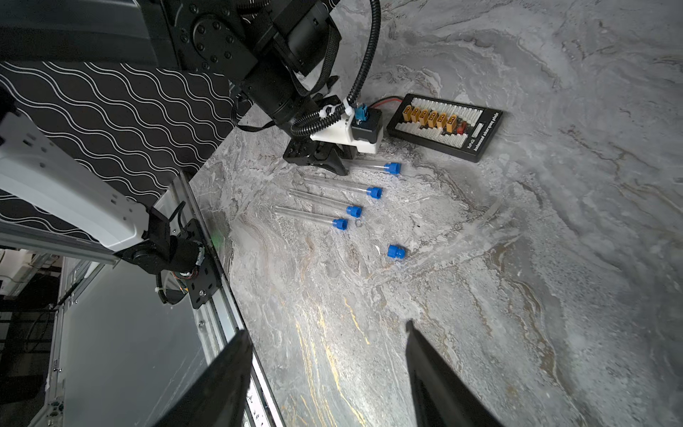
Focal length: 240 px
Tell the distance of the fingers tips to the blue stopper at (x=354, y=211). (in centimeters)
28.0 centimeters
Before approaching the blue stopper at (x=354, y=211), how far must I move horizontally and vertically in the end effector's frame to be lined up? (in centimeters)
3.3 centimeters right and 7.9 centimeters down
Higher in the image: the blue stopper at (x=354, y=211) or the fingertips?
the blue stopper at (x=354, y=211)
